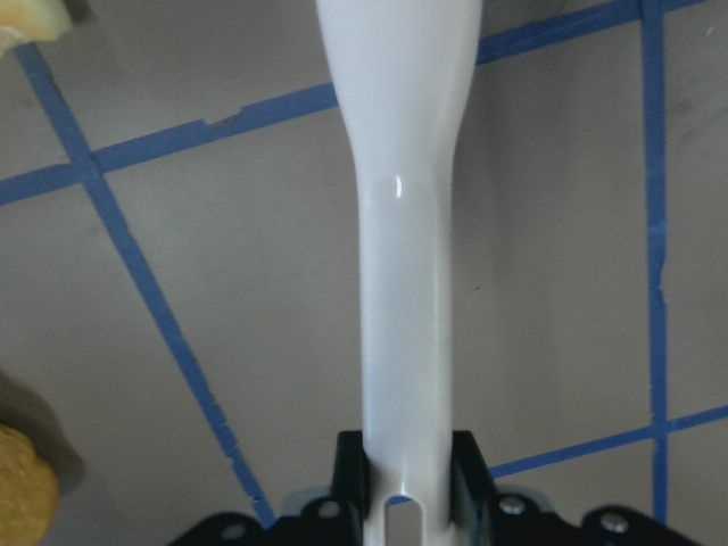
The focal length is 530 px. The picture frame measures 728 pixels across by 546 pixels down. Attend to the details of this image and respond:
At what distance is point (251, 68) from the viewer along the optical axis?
0.693ft

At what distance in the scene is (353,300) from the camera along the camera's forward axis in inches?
10.33

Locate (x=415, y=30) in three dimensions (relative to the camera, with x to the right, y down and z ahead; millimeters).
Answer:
(10, -51, 113)

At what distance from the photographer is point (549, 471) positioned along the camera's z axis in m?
0.327

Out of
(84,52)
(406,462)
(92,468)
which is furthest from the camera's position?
(92,468)

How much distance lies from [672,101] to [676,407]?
183 millimetres

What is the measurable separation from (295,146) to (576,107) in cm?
12.4

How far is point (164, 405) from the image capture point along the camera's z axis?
28.0 centimetres

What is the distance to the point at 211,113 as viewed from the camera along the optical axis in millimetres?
217

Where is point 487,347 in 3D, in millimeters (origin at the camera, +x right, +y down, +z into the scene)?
(62, 42, 282)

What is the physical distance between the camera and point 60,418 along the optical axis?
27.8cm

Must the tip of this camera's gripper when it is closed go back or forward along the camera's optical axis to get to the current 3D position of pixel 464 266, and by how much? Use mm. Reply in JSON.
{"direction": "forward", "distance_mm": 100}

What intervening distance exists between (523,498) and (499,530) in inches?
0.48

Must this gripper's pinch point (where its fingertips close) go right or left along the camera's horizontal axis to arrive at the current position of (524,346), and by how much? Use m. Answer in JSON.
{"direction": "right", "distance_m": 0.072}

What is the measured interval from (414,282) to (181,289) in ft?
0.542

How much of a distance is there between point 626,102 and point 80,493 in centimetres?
35.3

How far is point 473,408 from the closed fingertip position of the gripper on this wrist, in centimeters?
14.9

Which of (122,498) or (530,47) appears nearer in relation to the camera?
(530,47)

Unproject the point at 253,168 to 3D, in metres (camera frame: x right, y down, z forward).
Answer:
(-0.051, -0.044, 0.229)

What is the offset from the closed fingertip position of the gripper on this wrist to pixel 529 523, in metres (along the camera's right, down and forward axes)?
(0.021, -0.008, -0.053)

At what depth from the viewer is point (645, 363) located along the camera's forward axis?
0.296 m

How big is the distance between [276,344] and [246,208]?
0.242 ft

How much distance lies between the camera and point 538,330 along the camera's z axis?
280mm

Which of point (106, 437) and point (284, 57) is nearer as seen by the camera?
point (284, 57)

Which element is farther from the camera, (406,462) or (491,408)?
(491,408)

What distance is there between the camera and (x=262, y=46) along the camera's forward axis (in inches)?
8.18

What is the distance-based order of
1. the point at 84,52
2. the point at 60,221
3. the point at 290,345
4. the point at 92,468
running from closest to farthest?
the point at 84,52 < the point at 60,221 < the point at 290,345 < the point at 92,468
